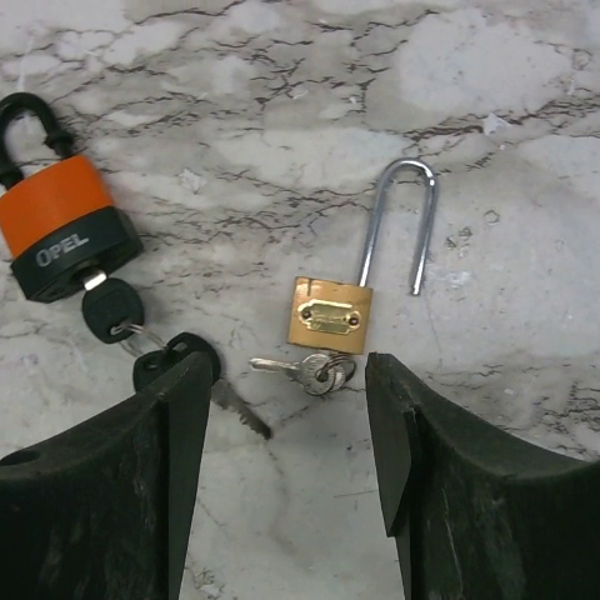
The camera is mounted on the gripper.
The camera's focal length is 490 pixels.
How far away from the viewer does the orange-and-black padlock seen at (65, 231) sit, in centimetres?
17.7 centimetres
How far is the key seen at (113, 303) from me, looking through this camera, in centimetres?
18.5 centimetres
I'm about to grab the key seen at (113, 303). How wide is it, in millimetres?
22 millimetres
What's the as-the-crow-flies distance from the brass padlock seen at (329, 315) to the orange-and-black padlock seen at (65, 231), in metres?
0.102 metres
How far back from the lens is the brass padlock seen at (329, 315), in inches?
7.5 inches
